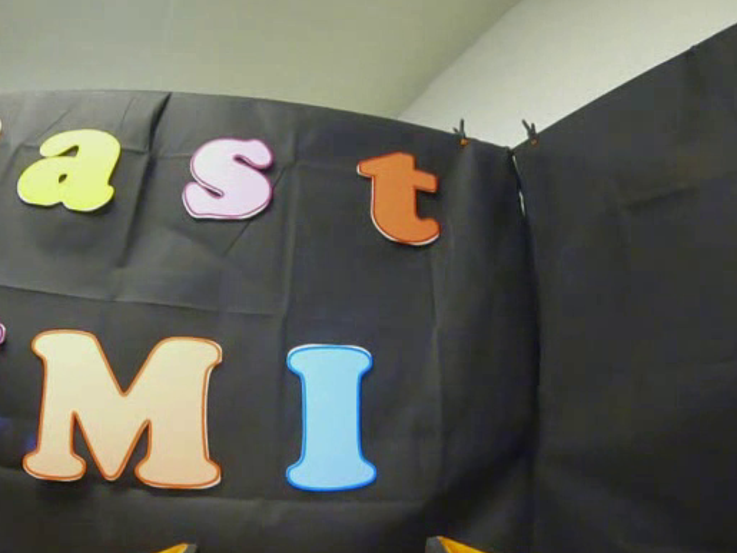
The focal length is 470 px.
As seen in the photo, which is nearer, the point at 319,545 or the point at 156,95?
the point at 319,545

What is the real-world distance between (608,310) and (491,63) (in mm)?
1553

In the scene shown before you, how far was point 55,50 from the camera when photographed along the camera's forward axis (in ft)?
6.068

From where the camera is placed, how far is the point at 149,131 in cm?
100.1

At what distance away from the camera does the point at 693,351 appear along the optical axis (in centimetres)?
70.7

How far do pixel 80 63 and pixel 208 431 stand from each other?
96.53 inches

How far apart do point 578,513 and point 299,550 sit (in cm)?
57.0

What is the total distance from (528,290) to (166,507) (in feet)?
3.116

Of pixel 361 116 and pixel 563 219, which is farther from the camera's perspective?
pixel 361 116

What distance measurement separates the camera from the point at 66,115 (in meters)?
0.952

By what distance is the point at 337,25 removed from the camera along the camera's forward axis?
2.143 meters

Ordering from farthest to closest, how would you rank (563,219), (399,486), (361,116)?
(361,116) > (563,219) > (399,486)

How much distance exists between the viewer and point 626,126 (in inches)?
37.70

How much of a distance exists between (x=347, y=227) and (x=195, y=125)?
47.7cm

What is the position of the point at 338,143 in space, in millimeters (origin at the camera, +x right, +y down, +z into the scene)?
(-64, -384, 1158)

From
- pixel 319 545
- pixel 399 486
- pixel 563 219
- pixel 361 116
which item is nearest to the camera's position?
pixel 319 545

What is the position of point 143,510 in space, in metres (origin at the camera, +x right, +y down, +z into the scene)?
(-0.380, 0.441, 0.644)

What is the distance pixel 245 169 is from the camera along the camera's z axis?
1.035 m

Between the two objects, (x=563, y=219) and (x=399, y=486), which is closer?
(x=399, y=486)

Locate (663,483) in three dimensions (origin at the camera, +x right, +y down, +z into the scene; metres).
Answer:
(0.560, 0.376, 0.662)

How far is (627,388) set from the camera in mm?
803

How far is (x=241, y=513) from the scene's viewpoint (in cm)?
69.8

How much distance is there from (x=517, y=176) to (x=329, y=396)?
2.917 ft
